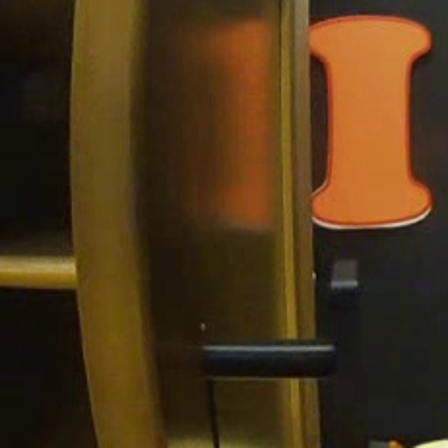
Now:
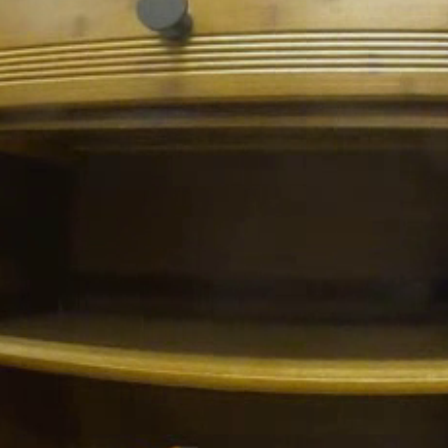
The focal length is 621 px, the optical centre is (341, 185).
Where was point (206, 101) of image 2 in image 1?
out of view
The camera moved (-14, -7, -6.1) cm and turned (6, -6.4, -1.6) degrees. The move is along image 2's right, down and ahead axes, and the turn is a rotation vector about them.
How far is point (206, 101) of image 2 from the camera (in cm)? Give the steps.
Same point in image 1: out of view, so can't triangulate
Depth ≈ 46.9 cm
